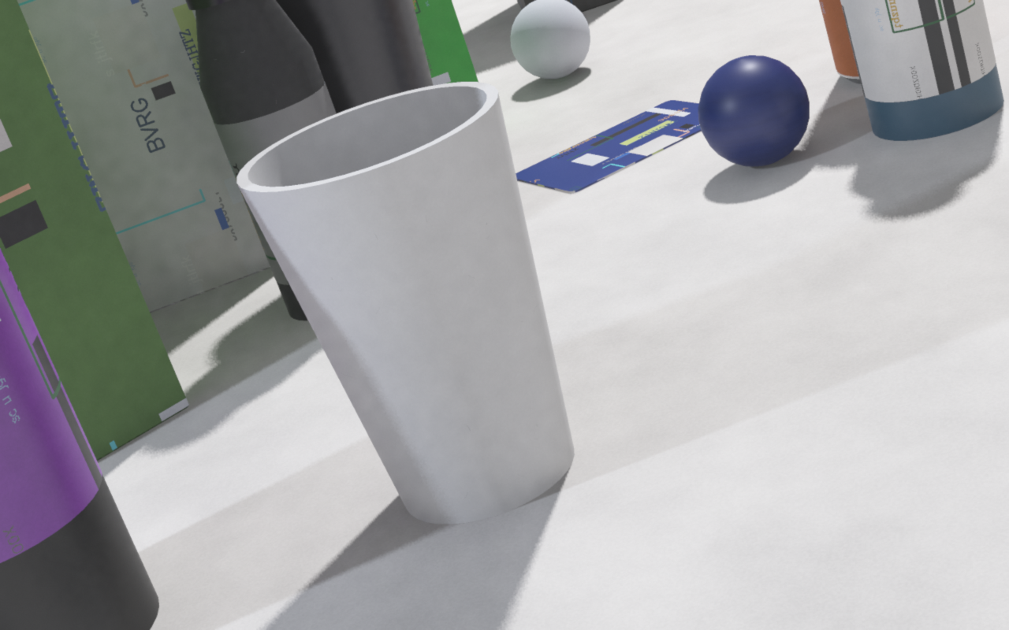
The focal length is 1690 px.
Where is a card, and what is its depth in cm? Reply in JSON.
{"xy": [616, 148], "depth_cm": 70.2}
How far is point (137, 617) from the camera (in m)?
0.439
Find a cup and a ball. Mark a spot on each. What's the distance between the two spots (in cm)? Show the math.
Cup: at (423, 293), depth ≈ 41.1 cm
Ball: at (550, 38), depth ≈ 81.9 cm
Gap across the image ≈ 13.6 cm
Depth gap = 81.9 - 41.1 = 40.8 cm
Distance = √(gap across the image² + depth gap²) = √(13.6² + 40.8²) = 43.0 cm
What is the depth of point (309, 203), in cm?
40.2
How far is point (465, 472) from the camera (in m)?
0.435
